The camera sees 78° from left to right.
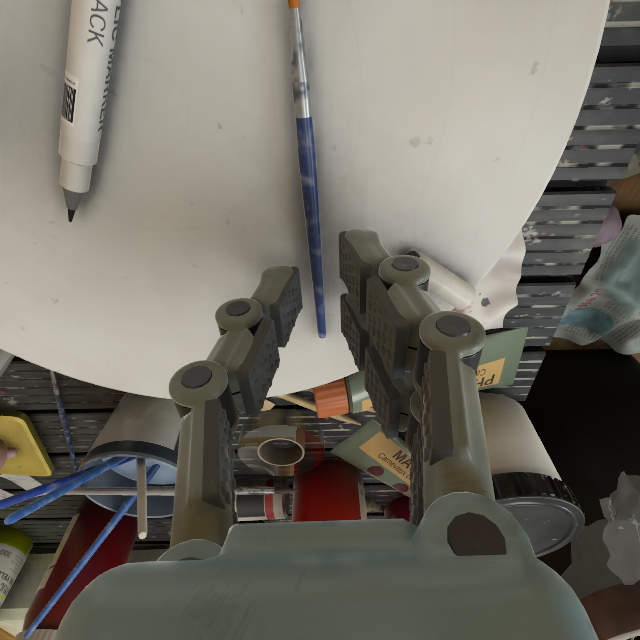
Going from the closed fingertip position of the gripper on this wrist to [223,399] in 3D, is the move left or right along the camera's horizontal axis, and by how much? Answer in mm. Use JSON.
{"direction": "left", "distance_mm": 25}

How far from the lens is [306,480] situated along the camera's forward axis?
339 millimetres

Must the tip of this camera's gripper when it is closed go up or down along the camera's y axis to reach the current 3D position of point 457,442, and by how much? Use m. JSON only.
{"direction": "down", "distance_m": 0.030}

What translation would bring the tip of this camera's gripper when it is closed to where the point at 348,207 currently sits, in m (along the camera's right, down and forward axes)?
(0.011, -0.035, 0.007)

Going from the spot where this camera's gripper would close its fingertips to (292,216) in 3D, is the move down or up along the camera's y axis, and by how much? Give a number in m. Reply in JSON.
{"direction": "up", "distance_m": 0.032}

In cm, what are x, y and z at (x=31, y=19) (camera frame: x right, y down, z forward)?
(-8.5, -8.9, 11.7)

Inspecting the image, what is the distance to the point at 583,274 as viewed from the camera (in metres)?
0.41

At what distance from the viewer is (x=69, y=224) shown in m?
0.16

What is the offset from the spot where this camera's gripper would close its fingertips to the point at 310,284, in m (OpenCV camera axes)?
(-0.004, -0.007, 0.028)

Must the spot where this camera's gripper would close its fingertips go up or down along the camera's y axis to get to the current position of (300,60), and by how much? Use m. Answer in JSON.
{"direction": "up", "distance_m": 0.069}

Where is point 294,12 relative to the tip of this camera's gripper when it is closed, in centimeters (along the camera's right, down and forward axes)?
(-0.7, -7.9, -3.3)

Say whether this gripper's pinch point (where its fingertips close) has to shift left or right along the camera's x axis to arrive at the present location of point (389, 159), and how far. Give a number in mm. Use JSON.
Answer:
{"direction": "right", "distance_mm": 25}

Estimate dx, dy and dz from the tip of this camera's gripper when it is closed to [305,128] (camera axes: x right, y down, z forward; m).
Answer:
(-0.005, -0.054, -0.015)

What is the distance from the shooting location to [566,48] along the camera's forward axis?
4.81 inches

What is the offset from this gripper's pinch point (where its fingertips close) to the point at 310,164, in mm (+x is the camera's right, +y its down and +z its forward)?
(-4, -45, -8)

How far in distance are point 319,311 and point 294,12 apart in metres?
0.11

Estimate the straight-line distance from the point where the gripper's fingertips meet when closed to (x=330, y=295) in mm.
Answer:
32

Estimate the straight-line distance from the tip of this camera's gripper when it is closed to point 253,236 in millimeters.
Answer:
39
